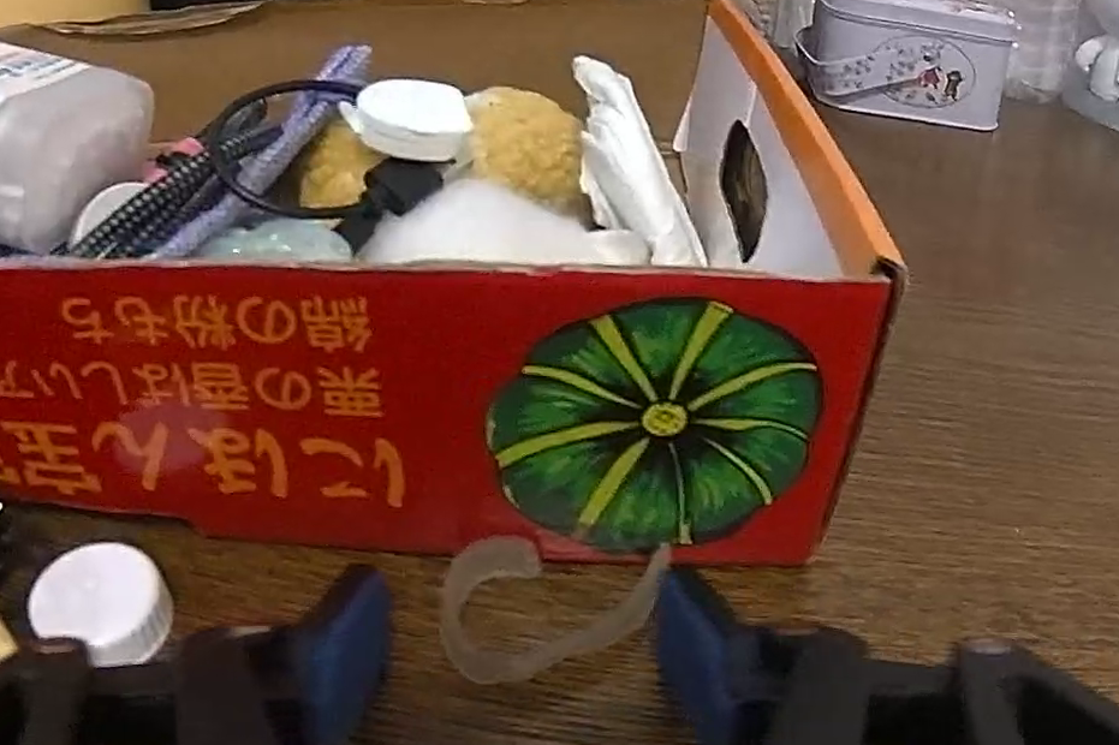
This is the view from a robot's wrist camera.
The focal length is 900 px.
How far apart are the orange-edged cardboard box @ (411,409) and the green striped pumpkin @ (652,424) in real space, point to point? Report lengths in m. 0.042 metres
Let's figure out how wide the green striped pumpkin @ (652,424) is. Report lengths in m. 0.060 metres
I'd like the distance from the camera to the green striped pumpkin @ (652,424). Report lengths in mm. 156 millimetres
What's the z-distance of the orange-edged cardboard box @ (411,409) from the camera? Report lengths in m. 0.157 metres
